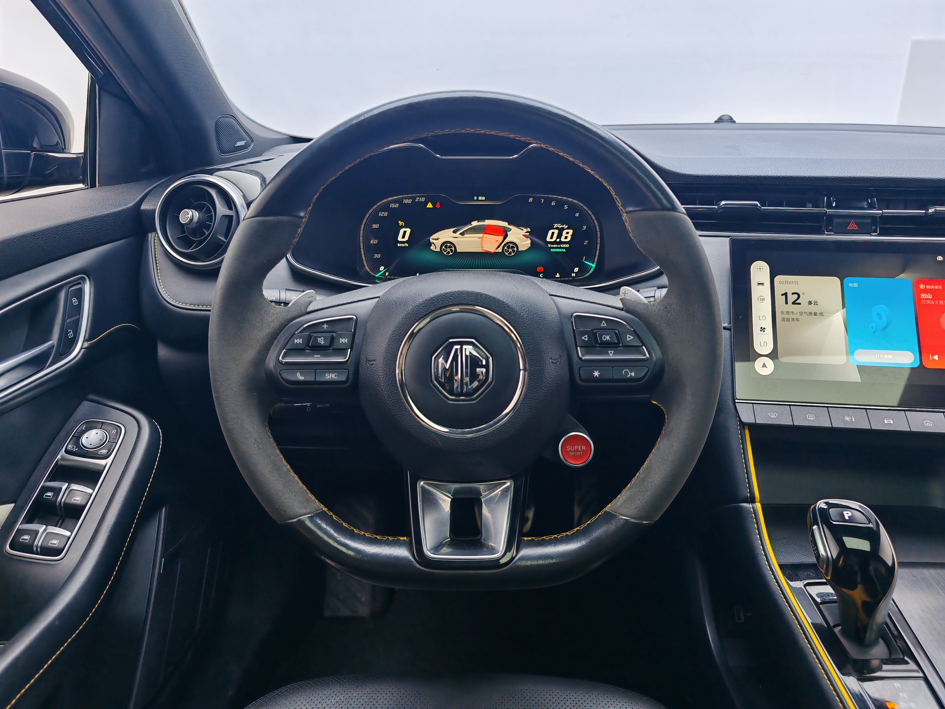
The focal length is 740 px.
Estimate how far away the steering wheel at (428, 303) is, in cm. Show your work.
Endpoints: (209, 341), (721, 341)
Real size ≈ 38.1 cm
Apparent size = 721 − 209 = 512 px
Distance from the camera = focal length × real size / apparent size = 740 × 38.1 / 512 = 55.1 cm
